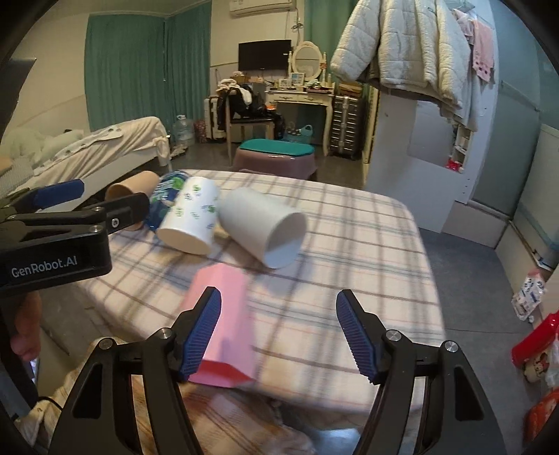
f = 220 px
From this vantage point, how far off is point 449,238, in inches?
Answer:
Approximately 44.1 in.
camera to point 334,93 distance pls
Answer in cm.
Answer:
Approximately 192.0 cm.
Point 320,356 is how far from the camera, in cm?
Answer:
Approximately 16.6 cm.
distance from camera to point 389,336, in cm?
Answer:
Approximately 6.6 cm.
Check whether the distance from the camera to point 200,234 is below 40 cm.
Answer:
Yes.
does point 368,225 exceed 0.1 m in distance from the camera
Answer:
Yes.
